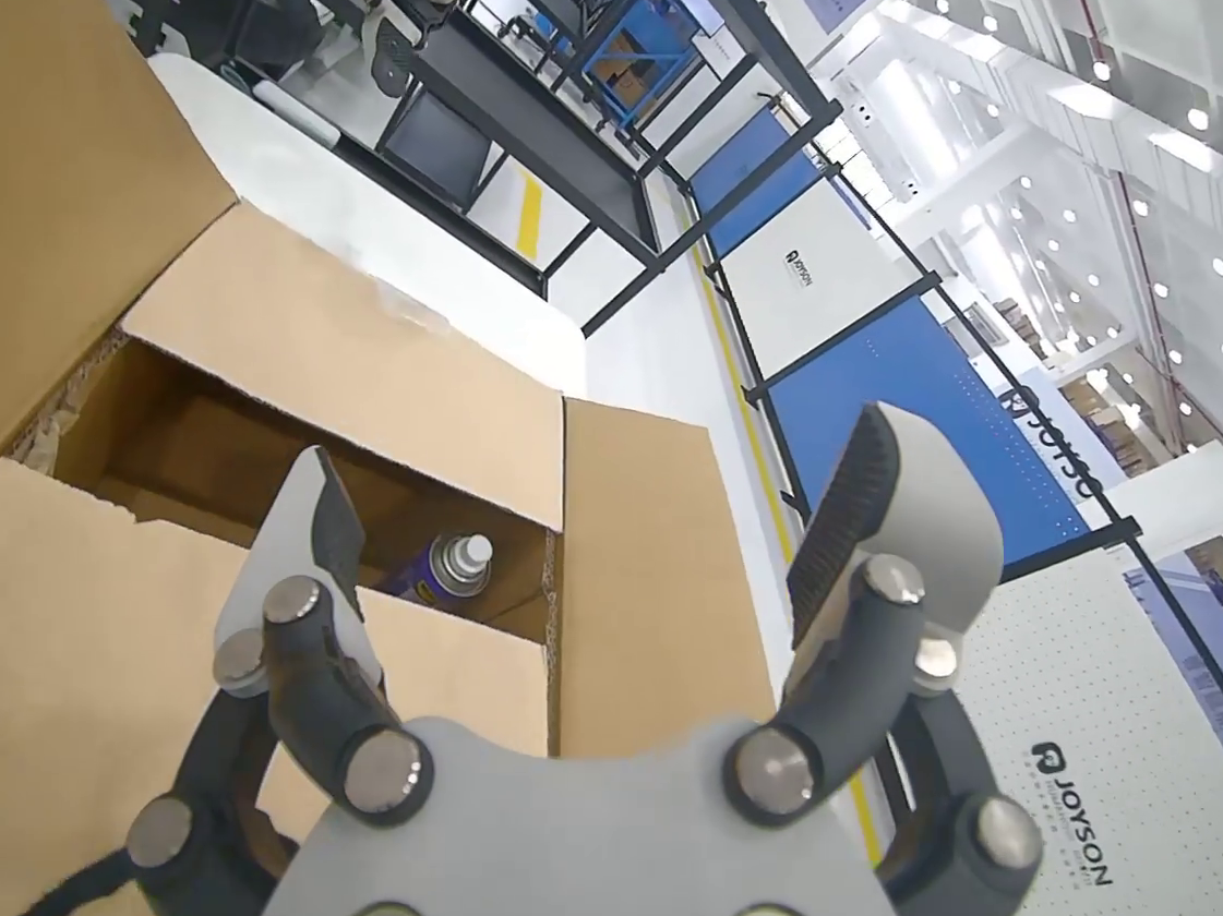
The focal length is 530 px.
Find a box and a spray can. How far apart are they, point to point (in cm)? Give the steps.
Box: at (127, 330), depth ≈ 20.0 cm
Spray can: at (447, 570), depth ≈ 31.1 cm
Offset across the image ≈ 16.1 cm
Depth offset = 31.1 - 20.0 = 11.1 cm
Straight-line distance = √(offset across the image² + depth offset²) = √(16.1² + 11.1²) = 19.6 cm
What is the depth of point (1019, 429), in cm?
203.0
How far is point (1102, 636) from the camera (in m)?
1.576
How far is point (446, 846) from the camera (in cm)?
5.8
